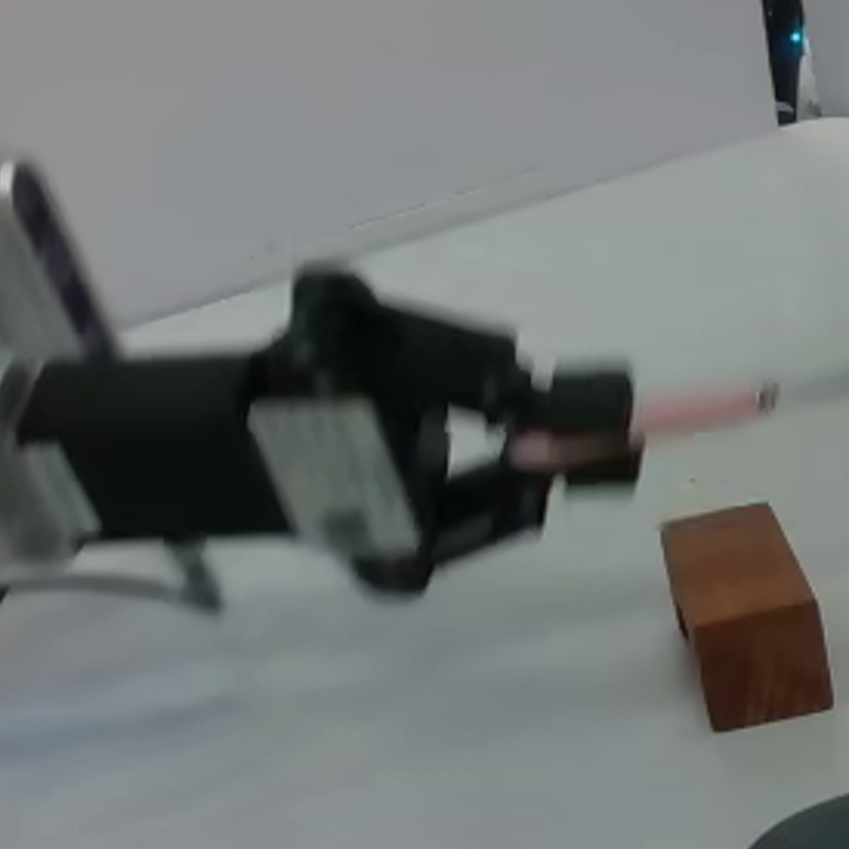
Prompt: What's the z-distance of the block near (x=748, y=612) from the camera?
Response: It's 16.6 inches away.

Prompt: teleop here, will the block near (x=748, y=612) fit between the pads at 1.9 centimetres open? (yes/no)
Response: No

